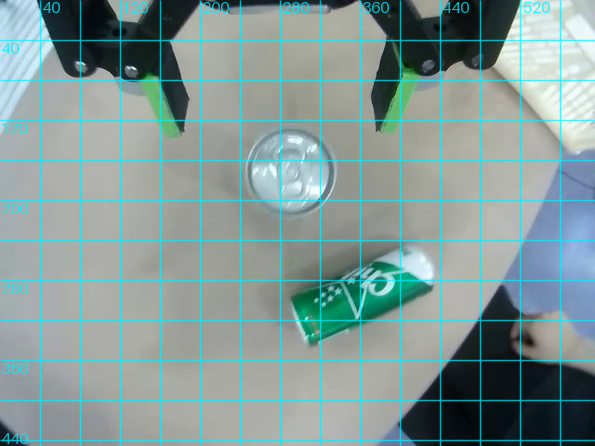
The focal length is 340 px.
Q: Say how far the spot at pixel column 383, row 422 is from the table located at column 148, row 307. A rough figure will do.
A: 30 centimeters
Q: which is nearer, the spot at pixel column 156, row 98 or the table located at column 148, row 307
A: The spot at pixel column 156, row 98
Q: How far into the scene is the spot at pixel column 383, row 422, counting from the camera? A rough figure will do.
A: 35 centimeters
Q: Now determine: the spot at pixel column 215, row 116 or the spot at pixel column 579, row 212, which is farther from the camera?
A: The spot at pixel column 579, row 212
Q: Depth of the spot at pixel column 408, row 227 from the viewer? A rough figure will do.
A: 34 centimeters
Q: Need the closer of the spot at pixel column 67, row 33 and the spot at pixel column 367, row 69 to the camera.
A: The spot at pixel column 67, row 33
